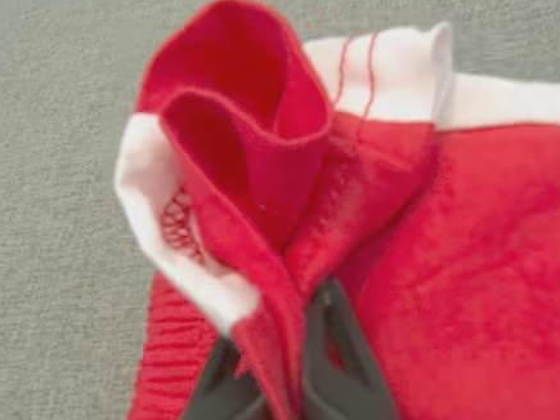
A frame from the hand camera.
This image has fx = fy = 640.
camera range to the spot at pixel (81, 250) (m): 0.20
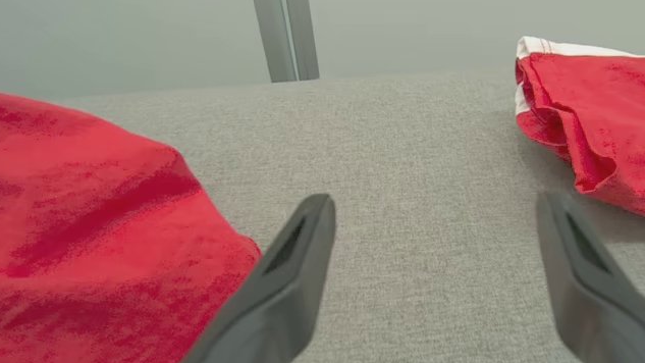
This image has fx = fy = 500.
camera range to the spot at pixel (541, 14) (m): 0.69
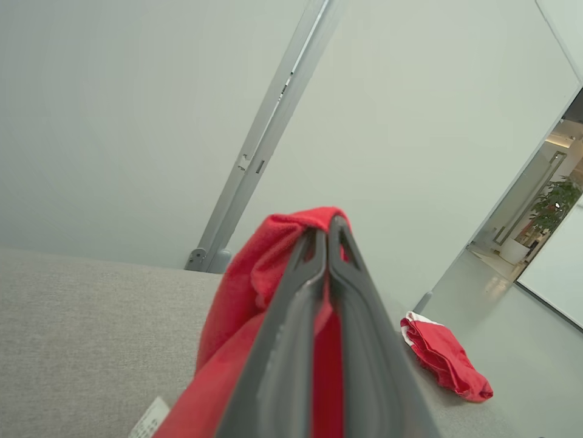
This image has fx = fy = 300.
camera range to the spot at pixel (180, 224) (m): 0.71
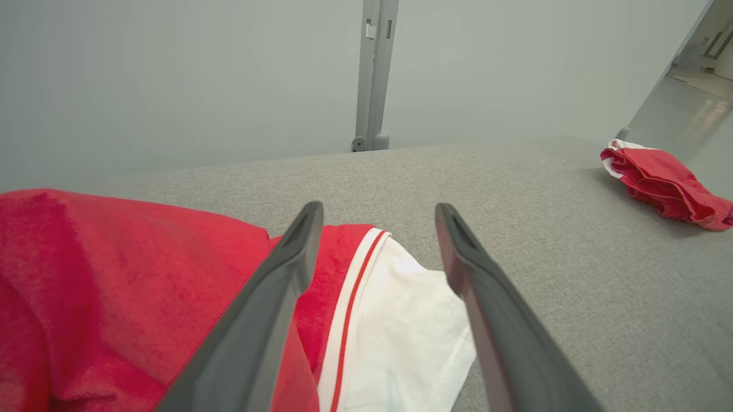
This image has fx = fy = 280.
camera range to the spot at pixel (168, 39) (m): 0.48
